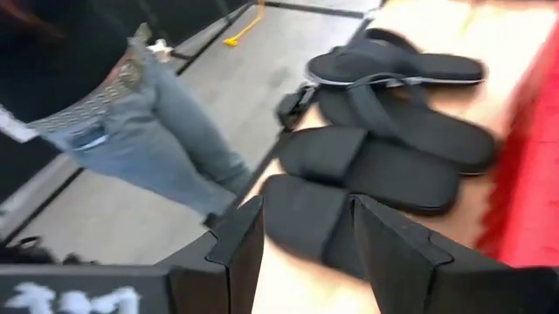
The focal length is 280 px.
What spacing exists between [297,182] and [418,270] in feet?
1.128

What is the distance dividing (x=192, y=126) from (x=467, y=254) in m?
0.928

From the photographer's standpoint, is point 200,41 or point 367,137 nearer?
point 367,137

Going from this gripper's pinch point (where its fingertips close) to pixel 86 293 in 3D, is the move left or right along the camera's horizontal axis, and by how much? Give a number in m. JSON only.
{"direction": "left", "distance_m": 0.035}

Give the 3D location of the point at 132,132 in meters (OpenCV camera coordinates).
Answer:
(-0.376, -0.068, 0.714)

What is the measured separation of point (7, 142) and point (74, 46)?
1.696 m

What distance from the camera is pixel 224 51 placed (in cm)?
222.6

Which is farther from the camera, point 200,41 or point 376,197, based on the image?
point 200,41

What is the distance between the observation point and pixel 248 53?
2113 millimetres

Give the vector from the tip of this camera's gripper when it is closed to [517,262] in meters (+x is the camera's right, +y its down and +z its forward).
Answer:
(0.122, 0.039, 0.047)

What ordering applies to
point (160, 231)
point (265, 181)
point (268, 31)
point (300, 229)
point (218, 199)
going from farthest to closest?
1. point (268, 31)
2. point (160, 231)
3. point (218, 199)
4. point (265, 181)
5. point (300, 229)

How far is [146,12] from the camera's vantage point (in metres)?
2.074

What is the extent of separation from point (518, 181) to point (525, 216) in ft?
0.090

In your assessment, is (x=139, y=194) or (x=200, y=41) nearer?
(x=139, y=194)

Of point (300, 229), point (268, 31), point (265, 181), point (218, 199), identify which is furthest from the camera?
point (268, 31)

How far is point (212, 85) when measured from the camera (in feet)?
6.644

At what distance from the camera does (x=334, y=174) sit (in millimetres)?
381

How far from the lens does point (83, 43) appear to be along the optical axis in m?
0.557

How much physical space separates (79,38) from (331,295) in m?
0.645

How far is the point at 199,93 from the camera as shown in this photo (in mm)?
2018

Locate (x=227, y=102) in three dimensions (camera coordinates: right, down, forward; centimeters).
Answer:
(-35.3, -37.6, 188.4)

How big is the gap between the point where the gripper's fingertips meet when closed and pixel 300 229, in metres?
0.254

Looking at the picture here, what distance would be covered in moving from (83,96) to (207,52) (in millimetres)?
1851

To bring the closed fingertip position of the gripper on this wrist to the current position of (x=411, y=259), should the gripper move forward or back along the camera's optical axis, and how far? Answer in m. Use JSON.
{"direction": "back", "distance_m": 0.043}

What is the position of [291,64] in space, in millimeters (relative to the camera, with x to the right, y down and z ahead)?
(73, -634, 1906)

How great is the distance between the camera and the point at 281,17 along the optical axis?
226.6 centimetres

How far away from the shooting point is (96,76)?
590mm
